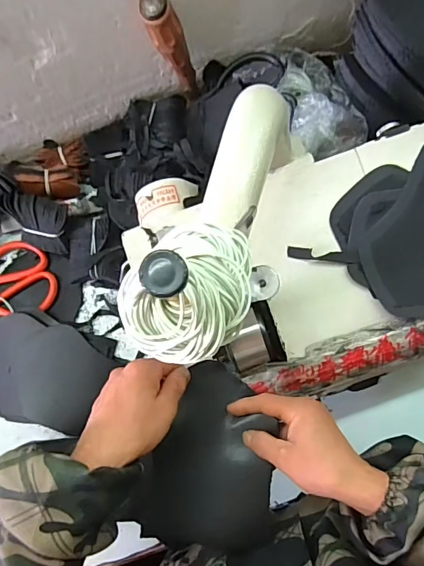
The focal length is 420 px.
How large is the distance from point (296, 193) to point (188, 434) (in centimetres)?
25.7

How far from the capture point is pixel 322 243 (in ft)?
1.38

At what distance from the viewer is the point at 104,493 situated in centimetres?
29.9

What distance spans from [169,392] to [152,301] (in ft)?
0.49

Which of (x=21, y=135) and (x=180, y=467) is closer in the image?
(x=180, y=467)

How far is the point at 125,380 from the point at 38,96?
13.88 inches

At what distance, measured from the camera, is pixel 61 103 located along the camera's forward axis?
0.56m

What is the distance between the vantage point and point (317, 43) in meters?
0.59

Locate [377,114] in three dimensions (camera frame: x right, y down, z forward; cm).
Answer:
(19.4, -18.8, 51.3)

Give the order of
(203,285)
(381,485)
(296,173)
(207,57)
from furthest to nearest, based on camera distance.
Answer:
(207,57) > (296,173) > (381,485) > (203,285)

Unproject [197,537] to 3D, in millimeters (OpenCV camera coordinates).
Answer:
(-14, 235, 361)

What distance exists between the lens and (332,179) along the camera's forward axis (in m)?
0.43

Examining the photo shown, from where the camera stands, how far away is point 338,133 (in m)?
0.50

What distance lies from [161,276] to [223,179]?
0.15 meters

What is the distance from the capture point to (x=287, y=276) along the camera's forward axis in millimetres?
424

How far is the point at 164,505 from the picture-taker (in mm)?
370

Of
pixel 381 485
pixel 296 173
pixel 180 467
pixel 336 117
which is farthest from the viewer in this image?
pixel 336 117

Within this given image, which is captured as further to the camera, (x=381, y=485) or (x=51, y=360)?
(x=51, y=360)

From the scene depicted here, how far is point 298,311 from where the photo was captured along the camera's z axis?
0.42 m

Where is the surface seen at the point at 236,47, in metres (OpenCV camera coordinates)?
(0.033, -0.273, 0.563)

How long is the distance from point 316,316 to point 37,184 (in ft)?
1.29

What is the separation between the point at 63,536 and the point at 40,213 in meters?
0.40

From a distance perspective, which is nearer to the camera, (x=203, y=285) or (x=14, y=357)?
(x=203, y=285)
